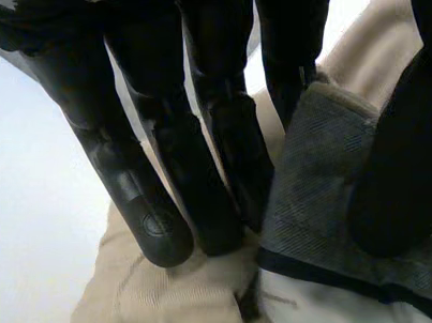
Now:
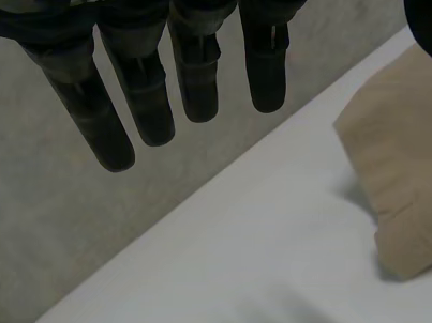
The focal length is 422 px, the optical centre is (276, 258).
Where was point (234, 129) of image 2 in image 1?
out of view
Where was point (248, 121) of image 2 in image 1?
out of view
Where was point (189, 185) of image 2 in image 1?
out of view
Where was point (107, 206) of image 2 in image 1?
out of view
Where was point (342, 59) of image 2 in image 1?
out of view
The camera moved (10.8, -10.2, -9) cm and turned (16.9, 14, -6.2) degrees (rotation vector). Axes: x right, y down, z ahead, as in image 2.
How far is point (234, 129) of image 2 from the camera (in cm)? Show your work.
In image 1: out of view, so can't triangulate
Estimated depth ≈ 68.4 cm
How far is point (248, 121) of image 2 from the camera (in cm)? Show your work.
In image 1: out of view, so can't triangulate
Estimated depth ≈ 69.0 cm
